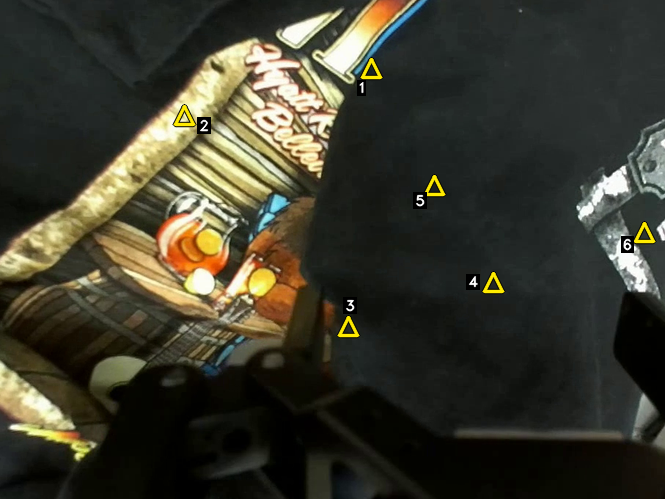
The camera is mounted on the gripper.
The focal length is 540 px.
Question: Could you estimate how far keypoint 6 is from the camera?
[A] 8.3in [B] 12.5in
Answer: A

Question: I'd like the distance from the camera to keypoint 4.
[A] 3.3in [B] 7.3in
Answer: B

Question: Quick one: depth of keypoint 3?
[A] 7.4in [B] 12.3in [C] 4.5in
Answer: A

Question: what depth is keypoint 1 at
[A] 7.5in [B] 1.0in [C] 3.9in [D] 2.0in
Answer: A

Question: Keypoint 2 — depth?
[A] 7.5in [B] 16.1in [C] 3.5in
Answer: A

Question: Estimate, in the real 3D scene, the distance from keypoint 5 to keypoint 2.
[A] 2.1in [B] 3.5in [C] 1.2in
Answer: B

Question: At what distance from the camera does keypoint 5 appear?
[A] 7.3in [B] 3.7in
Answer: A

